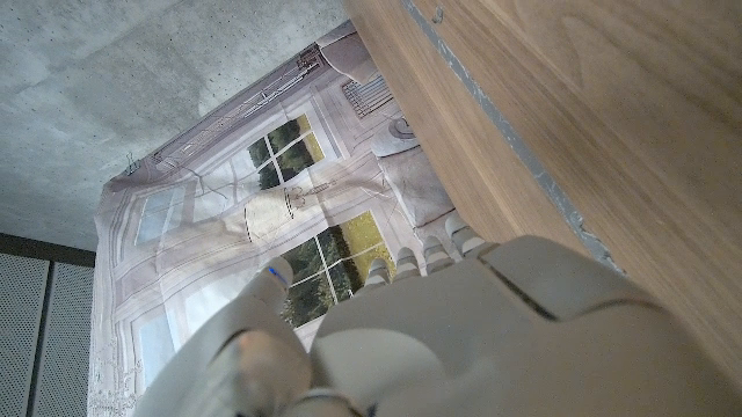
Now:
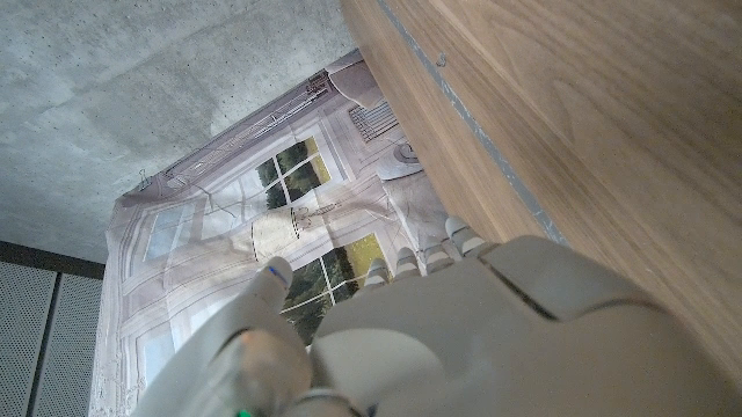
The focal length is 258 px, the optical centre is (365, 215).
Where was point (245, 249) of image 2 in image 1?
[238, 230]
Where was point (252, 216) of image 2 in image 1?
[244, 196]
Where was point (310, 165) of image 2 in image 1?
[302, 143]
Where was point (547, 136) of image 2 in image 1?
[553, 85]
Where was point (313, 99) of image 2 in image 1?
[304, 74]
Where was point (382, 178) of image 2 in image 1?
[377, 155]
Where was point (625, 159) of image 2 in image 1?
[641, 98]
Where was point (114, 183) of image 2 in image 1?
[101, 168]
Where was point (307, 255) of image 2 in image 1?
[303, 234]
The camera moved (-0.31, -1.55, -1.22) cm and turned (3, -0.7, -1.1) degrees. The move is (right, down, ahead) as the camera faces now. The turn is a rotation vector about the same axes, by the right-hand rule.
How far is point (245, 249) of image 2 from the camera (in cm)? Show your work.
Match in image 1: (238, 230)
Lens distortion: small
With the camera's turn undone = (238, 230) rotated by (-3, 0.7, 1.1) degrees = (241, 241)
Parallax in y = 241 − 249 = -8 px, too small to triangulate
Depth ≈ 60.8 cm
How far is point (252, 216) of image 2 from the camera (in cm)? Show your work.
Match in image 1: (244, 196)
Lens distortion: small
With the camera's turn undone = (244, 196) rotated by (-3, 0.7, 1.1) degrees = (248, 207)
Parallax in y = 207 − 216 = -9 px, too small to triangulate
Depth ≈ 66.5 cm
